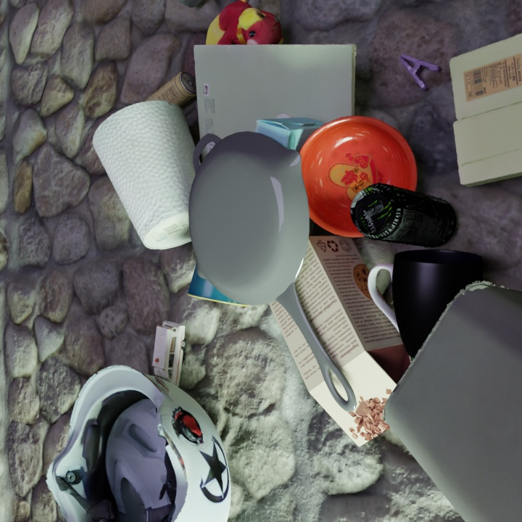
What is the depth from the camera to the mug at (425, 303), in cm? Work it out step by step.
Edge pixels: (481, 257), (404, 346)
Real size across the view ~ 11.8 cm
Apparent size = sqrt((481 - 404)**2 + (346 - 257)**2) = 118 px
Focal length ~ 670 px
Distance = focal length * real size / apparent size = 670 * 11.8 / 118 = 67.0 cm
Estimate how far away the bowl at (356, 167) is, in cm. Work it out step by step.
Edge pixels: (358, 115), (358, 237)
Real size across the view ~ 13.2 cm
Apparent size = 237 - 115 = 122 px
Distance = focal length * real size / apparent size = 670 * 13.2 / 122 = 72.5 cm
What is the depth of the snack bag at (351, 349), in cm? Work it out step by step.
Edge pixels: (306, 255), (387, 429)
Real size across the view ~ 20.6 cm
Apparent size = sqrt((387 - 306)**2 + (429 - 255)**2) = 192 px
Distance = focal length * real size / apparent size = 670 * 20.6 / 192 = 71.9 cm
